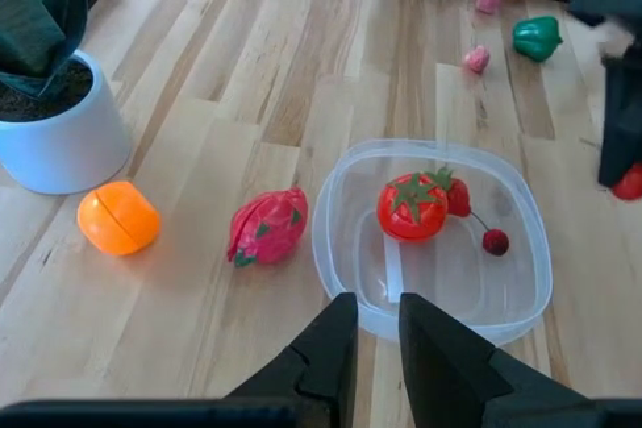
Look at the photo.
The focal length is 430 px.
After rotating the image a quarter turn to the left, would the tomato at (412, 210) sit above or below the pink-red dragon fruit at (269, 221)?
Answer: Above
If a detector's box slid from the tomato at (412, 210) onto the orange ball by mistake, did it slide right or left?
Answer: Left
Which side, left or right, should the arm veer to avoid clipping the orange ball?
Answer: Right
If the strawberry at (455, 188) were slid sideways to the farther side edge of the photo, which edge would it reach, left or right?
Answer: Left
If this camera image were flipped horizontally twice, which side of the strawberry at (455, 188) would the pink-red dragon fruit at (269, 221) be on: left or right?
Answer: Left
